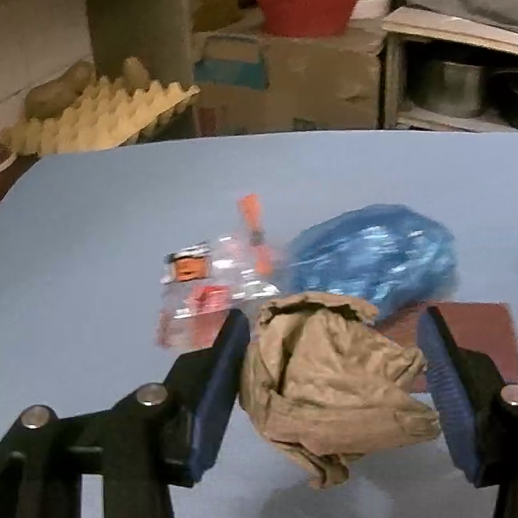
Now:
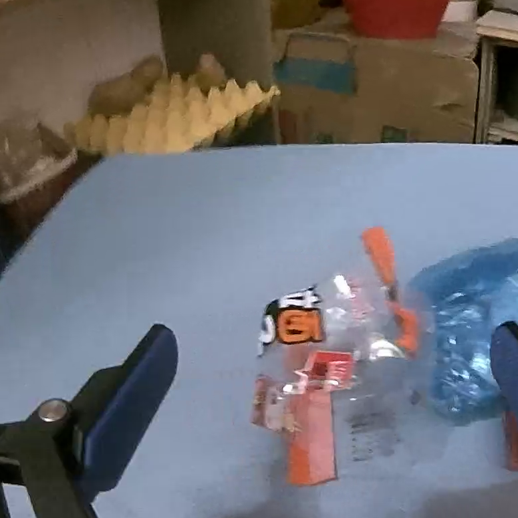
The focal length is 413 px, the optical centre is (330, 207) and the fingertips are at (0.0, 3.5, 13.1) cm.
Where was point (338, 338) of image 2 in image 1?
[218, 276]
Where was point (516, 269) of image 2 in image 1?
[372, 225]
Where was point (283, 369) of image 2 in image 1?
[178, 301]
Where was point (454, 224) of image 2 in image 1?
[338, 198]
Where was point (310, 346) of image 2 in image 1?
[197, 282]
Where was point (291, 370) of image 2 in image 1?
[182, 300]
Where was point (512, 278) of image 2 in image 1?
[367, 232]
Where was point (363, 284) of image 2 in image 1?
[238, 237]
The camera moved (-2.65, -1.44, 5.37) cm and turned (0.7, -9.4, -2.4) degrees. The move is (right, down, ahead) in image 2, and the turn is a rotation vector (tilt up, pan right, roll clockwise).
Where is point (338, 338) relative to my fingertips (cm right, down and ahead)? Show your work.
Same point in image 1: (218, 276)
Lens distortion: small
Corrected for the turn = (218, 276) rotated by (-0.7, 9.4, 2.4) degrees = (285, 276)
Shift in y = 276 − 338 = -62 px
Pixels from centre = 276 − 207 = 69 px
Depth = (focal length × move down − pixels from centre × move ahead) ÷ shift = (413 × (-1.44) − 69 × 5.37) ÷ (-62) = (-594.72 − 370.53) ÷ (-62) = -965.25 ÷ (-62) = 15.6 cm
Right of the camera ≈ 0.3 cm
Down from the camera ≈ 5.1 cm
From the fingertips = (right, down, depth) − fingertips = (0.3, 5.1, 15.6) − (0.0, 3.5, 13.1) = (0.3, 1.6, 2.5) cm
Is that point where the fingertips would close? no
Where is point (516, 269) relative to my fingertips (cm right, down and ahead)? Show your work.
Same point in image 1: (372, 225)
Lens distortion: too large to triangulate
Depth ≈ 17.7 cm
Right of the camera ≈ 8.6 cm
Down from the camera ≈ 2.9 cm
From the fingertips = (right, down, depth) − fingertips = (8.6, 2.9, 17.7) − (0.0, 3.5, 13.1) = (8.6, -0.6, 4.6) cm
Is that point where the fingertips would close? no
